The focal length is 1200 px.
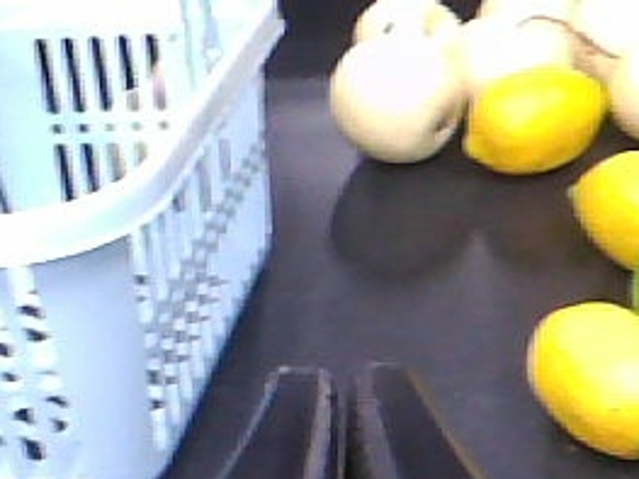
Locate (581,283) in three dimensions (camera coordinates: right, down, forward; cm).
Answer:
(13.6, 2.3, 62.7)

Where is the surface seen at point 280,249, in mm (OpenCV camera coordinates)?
(-23, 6, 700)

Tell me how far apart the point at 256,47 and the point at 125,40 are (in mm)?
129

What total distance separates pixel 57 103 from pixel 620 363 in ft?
1.221

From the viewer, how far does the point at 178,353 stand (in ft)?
1.759

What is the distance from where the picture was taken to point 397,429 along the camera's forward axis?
0.338 ft

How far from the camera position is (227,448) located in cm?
54.5

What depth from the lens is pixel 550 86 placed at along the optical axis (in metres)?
0.715

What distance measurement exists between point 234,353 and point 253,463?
51.8 cm

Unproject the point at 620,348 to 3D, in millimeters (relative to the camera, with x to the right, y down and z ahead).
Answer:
(122, 44, 492)

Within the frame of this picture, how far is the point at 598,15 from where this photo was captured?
2.595 ft

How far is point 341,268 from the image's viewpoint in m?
0.670

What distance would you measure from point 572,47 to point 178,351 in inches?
14.85

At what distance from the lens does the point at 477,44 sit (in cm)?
77.8

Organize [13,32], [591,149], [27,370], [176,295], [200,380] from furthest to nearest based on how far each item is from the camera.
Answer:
[591,149]
[13,32]
[200,380]
[176,295]
[27,370]

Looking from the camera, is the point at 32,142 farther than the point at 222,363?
Yes

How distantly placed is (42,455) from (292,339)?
0.153 metres

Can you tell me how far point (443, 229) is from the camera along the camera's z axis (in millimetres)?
695

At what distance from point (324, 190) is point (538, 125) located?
0.462 feet

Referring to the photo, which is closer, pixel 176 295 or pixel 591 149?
pixel 176 295

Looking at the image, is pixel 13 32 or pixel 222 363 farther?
pixel 13 32

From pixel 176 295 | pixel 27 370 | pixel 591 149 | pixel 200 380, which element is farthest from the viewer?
pixel 591 149

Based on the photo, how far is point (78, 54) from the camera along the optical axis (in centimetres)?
68.1
